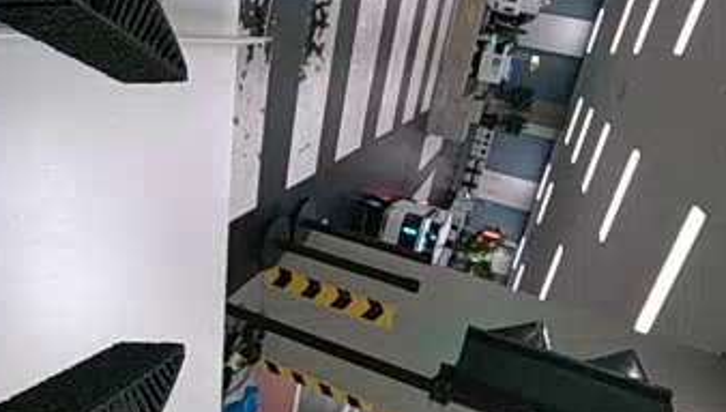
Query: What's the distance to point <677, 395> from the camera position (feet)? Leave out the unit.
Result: 7.6
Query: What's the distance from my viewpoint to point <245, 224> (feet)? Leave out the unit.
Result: 7.7
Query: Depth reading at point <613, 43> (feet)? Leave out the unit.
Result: 31.7
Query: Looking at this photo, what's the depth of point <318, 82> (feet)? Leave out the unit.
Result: 8.9
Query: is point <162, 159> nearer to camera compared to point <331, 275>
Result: Yes.
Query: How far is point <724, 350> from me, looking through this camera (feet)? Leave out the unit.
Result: 9.1
